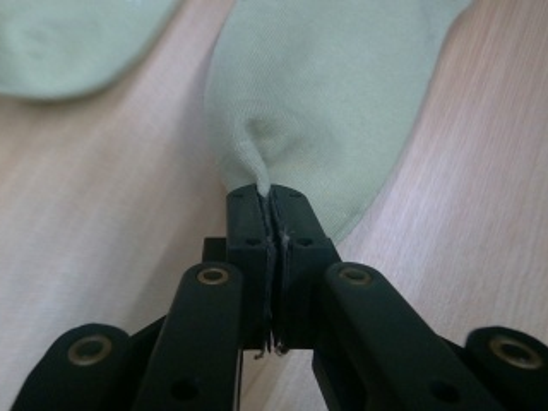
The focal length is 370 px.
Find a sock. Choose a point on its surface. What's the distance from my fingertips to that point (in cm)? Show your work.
Where the fingertips would meet: at (259, 230), depth ≈ 11.4 cm
Sock: at (322, 64), depth ≈ 12.9 cm
Forward = object depth − fingertip depth = 12.9 − 11.4 = 1.5 cm
Right of the fingertips ≈ 2.3 cm
Down from the fingertips ≈ -5.7 cm
Total distance = √(forward² + right² + down²) = √(1.5² + 2.3² + (-5.7)²) = 6.3 cm
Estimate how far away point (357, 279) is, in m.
0.071
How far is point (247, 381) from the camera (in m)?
0.127
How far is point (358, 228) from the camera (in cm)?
13.9
